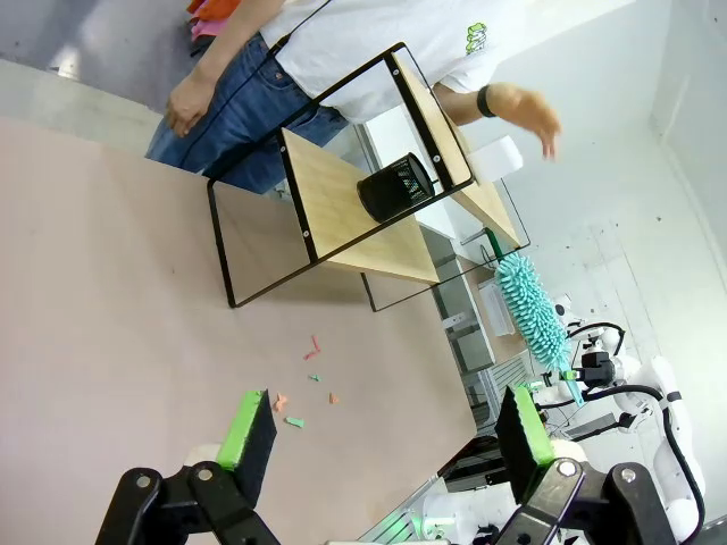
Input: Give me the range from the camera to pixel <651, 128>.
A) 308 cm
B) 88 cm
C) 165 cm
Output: A) 308 cm
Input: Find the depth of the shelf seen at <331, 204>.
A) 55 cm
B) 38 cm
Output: A) 55 cm
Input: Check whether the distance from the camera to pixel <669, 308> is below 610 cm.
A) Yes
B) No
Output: A) Yes
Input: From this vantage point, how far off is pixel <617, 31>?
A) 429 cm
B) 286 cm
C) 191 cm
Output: C) 191 cm
